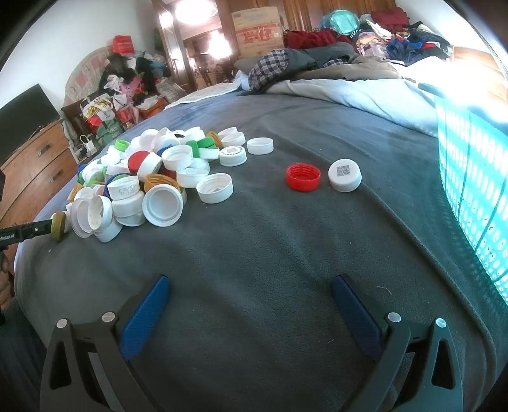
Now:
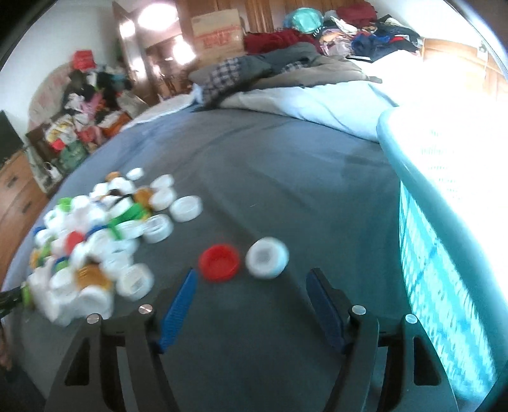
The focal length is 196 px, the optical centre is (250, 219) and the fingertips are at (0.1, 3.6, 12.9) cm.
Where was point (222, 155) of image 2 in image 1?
[281, 120]
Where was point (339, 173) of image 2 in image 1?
[386, 142]
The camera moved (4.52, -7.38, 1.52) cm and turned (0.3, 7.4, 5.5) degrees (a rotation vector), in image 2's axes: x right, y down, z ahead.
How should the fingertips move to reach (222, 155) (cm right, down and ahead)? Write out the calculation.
In image 1: (281, 120)
Lens distortion: too large to triangulate
Estimated depth ≈ 31.3 cm
Right of the camera ≈ -4.8 cm
Down from the camera ≈ -10.7 cm
From the fingertips = (right, down, depth) − fingertips = (-4.8, -10.7, 31.3) − (0.1, 3.6, 12.9) = (-4.9, -14.3, 18.4) cm
Between the fingers? no
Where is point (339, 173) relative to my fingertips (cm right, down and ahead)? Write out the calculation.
In image 1: (386, 142)
Lens distortion: too large to triangulate
Estimated depth ≈ 24.1 cm
Right of the camera ≈ 12.1 cm
Down from the camera ≈ -6.2 cm
From the fingertips = (right, down, depth) − fingertips = (12.1, -6.2, 24.1) − (0.1, 3.6, 12.9) = (12.0, -9.8, 11.2) cm
Between the fingers? no
